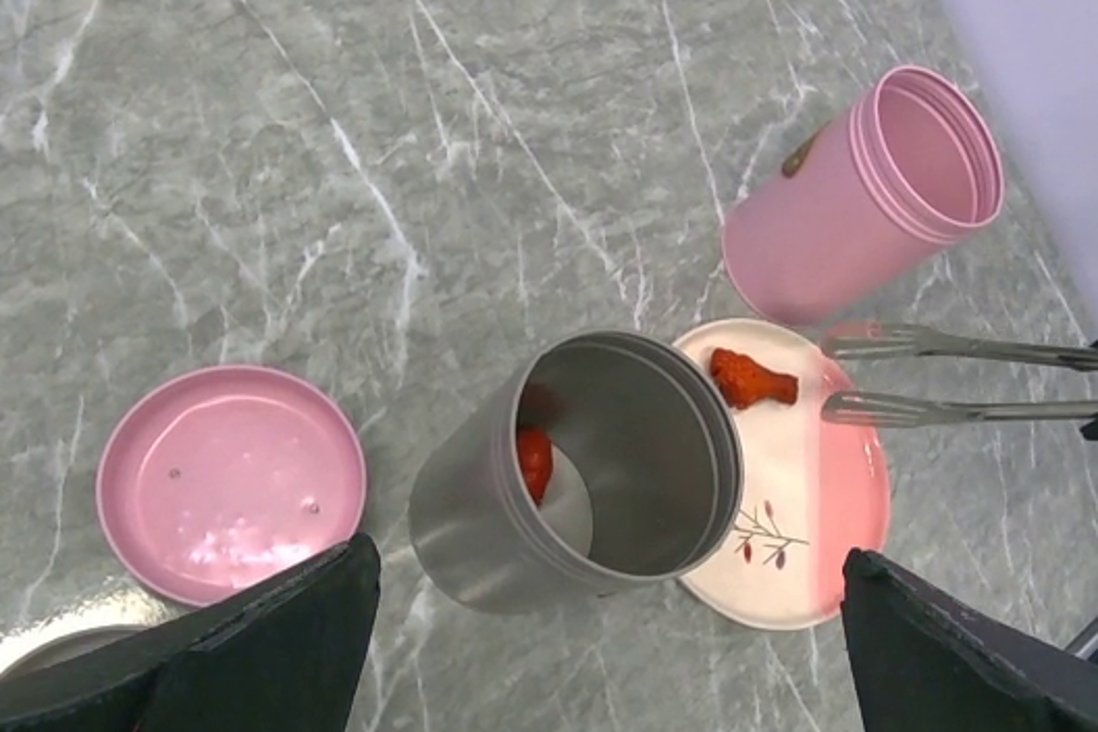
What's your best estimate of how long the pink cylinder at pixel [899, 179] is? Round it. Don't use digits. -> Nineteen centimetres
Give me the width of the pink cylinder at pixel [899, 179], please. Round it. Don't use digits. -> Ten centimetres
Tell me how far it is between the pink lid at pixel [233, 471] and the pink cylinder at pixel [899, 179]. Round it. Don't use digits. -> Thirty-eight centimetres
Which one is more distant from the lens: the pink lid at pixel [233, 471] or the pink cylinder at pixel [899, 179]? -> The pink cylinder
